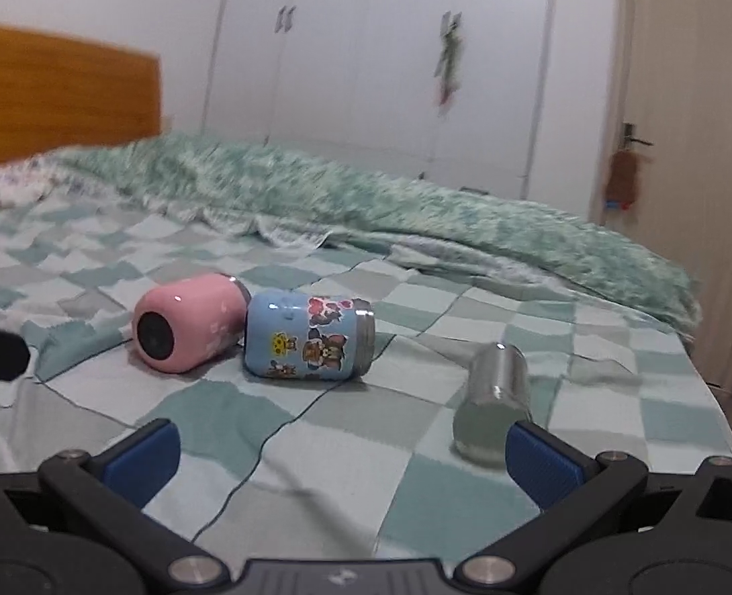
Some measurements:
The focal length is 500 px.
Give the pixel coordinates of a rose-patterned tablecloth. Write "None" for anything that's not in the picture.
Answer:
None
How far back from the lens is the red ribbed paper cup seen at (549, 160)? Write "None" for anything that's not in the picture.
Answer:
None
Could you estimate how far point (600, 215) is from the camera?
Answer:
6.5 ft
Give a pixel on a steel cup, and its distance along the optical axis in feet. Write "None" for anything that's not in the picture.
Answer:
(490, 397), 1.2 ft
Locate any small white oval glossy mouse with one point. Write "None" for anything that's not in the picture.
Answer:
None
